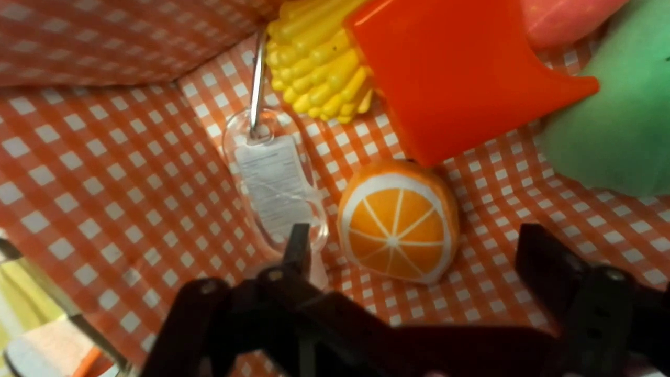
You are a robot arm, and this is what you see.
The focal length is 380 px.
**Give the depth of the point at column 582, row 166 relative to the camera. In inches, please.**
6.0 in

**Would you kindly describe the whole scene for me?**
Several colourful items, some of them toy food, rest on checked fabric that also rises up at the side. Among them are a toy orange slice, a red piece beside yellow ridged sticks, a clear tag on a metal clip and a pale green object. Dark gripper parts show along the bottom edge.

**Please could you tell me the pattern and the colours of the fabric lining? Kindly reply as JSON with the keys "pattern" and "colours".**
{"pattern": "gingham check", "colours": ["orange-red", "white"]}

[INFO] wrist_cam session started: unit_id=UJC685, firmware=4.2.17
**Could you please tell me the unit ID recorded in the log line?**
The unit ID in the log line is UJC685.

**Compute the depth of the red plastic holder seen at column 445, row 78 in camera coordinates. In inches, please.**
5.3 in

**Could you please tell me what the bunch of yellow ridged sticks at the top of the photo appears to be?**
Toy French fries

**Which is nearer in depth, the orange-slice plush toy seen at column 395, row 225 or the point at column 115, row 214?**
The point at column 115, row 214

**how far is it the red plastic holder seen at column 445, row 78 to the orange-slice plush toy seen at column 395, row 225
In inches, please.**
2.6 in

